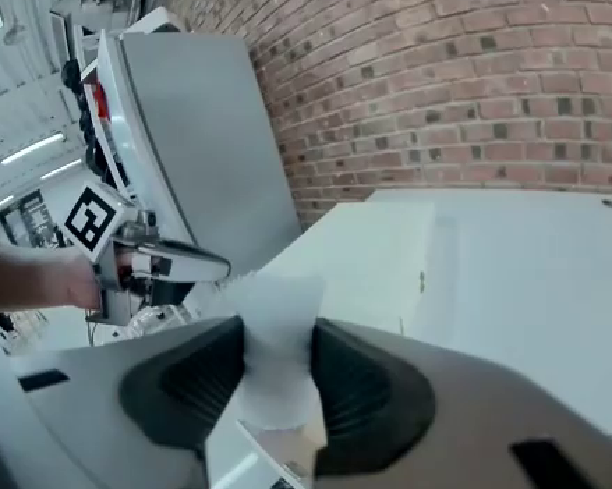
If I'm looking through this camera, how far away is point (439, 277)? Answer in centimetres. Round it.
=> Approx. 33 cm.
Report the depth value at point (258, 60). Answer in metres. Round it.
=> Approx. 0.69 m.
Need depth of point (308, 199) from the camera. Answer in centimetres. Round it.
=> Approx. 100 cm.
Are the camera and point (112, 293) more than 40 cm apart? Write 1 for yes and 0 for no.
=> 0
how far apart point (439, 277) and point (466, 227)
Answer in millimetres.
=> Approx. 182 mm.
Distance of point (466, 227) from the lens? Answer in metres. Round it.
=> Approx. 0.42 m.
